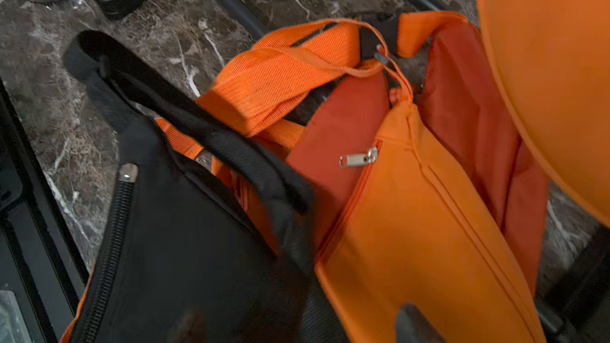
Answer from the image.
How far forward until the jaws are level with the orange bag at (412, 244) (mm)? Leave out the unit. 100
Could you tell me how far to the left or right the black bag at (184, 334) is from the fingers (mm)? Leave out the unit. Use signs: + is right. -30
Range to the black bag at (184, 334) (mm)? Leave out the unit. 79
Estimate how far the orange bag at (412, 244) sits to the left or right of the gripper tips. In mm, please. Leave out the unit. Use signs: + is right. +76
